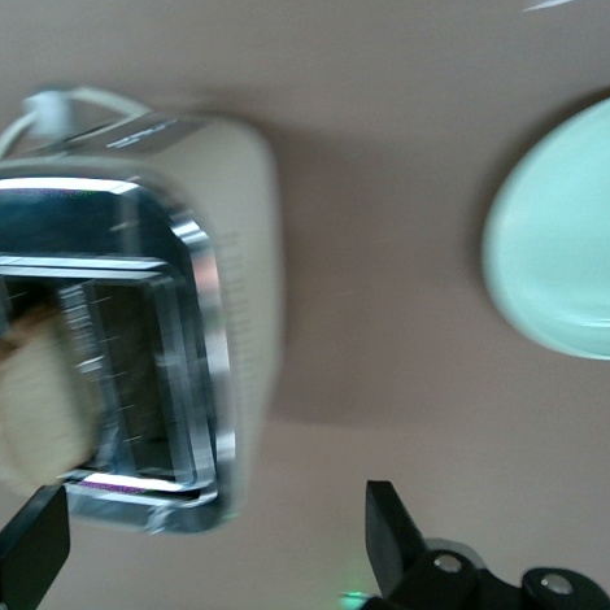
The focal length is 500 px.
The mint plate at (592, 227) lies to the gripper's right.
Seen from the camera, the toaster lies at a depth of 27.8 cm.
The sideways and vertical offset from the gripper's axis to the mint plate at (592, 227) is 25.2 cm to the right and 9.9 cm up.
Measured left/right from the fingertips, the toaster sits 6.6 cm to the left.
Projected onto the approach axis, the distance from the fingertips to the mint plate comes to 20.0 cm.
